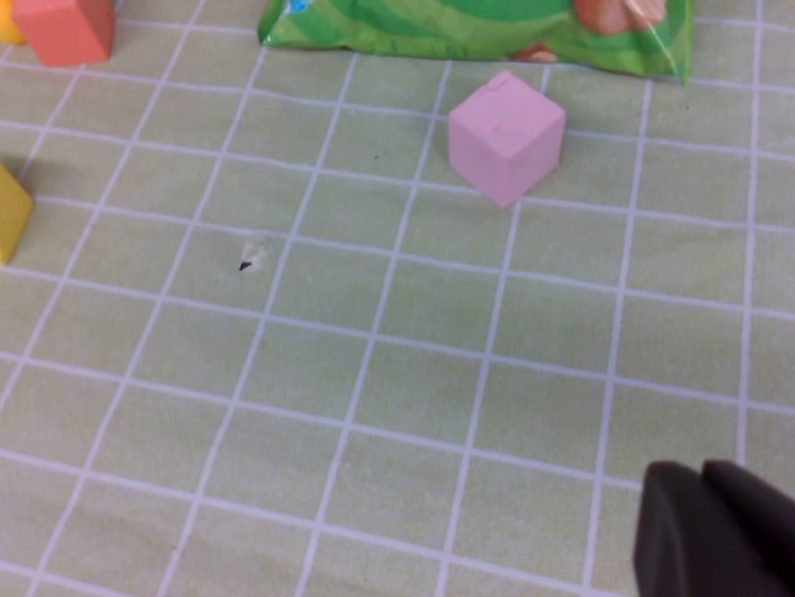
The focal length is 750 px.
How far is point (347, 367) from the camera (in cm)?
31.2
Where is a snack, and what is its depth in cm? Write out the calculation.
Pixel: (622, 36)
Edge pixels: (261, 41), (691, 41)
Size in pixels = 691 - 261 = 430 px
Real size ≈ 20.1 cm
Distance = focal length × real size / size in pixels = 750 × 20.1 / 430 = 35.1 cm
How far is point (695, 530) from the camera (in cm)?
9.3
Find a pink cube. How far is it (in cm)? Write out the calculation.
Pixel: (506, 127)
Edge pixels: (464, 179), (546, 97)
Size in pixels = √((546 - 464)² + (179 - 97)²) = 116 px
Real size ≈ 5.1 cm
Distance = focal length × real size / size in pixels = 750 × 5.1 / 116 = 33.0 cm
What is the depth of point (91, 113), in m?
0.389
